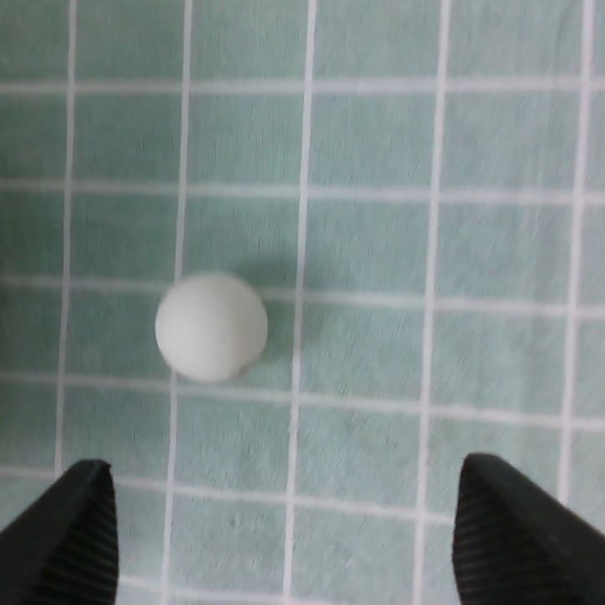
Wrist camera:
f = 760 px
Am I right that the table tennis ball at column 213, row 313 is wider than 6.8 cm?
Nope
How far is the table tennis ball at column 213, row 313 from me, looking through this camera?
26.4 cm
